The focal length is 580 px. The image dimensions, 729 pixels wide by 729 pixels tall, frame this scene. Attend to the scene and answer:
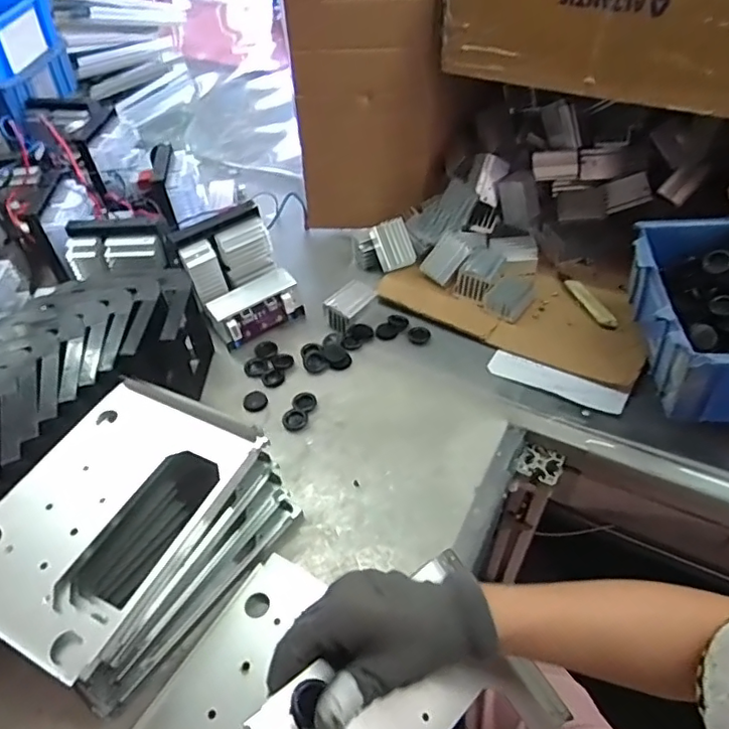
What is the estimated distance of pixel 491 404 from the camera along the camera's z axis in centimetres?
61.6

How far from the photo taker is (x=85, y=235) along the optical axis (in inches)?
25.43

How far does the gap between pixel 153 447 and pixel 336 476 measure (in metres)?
0.172

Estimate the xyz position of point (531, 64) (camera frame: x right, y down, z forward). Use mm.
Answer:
(167, -300, 578)

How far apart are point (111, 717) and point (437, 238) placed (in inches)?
23.12

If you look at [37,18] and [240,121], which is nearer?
[37,18]

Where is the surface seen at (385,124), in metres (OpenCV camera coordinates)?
(0.025, -0.292, 0.701)

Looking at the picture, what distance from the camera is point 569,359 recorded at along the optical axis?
65.0cm

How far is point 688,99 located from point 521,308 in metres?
0.261

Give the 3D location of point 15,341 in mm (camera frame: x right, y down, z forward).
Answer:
(-323, -21, 534)

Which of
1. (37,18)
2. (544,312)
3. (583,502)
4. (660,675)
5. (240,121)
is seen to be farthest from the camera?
(240,121)

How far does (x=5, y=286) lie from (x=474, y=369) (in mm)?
524

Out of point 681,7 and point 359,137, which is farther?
point 359,137

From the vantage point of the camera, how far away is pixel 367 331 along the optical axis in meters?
0.681

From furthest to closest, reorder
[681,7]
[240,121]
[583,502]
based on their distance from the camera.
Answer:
1. [240,121]
2. [583,502]
3. [681,7]

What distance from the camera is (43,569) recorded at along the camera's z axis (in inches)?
15.73

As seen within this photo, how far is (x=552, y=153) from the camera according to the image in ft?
2.536

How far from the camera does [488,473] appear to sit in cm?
55.4

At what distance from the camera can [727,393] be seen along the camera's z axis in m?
0.489

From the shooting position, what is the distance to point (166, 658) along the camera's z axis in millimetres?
438

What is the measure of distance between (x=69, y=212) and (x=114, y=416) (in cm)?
34.6

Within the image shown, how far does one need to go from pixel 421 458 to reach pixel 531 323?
0.757ft

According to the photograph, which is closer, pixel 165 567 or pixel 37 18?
pixel 165 567
